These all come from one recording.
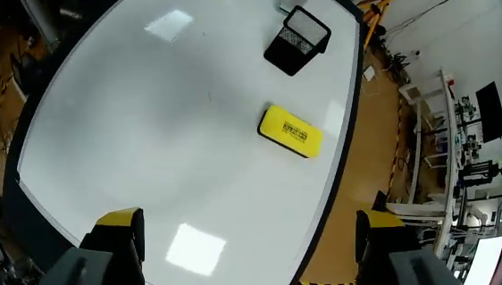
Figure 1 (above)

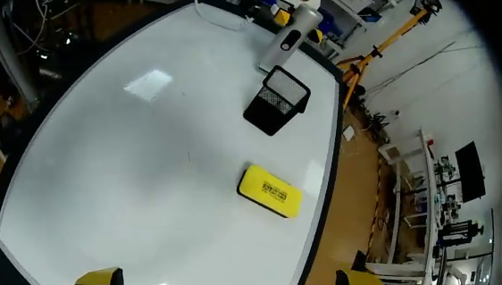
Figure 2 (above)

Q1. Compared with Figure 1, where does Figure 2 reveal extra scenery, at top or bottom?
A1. top

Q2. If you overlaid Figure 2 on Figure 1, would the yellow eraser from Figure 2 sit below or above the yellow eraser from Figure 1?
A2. below

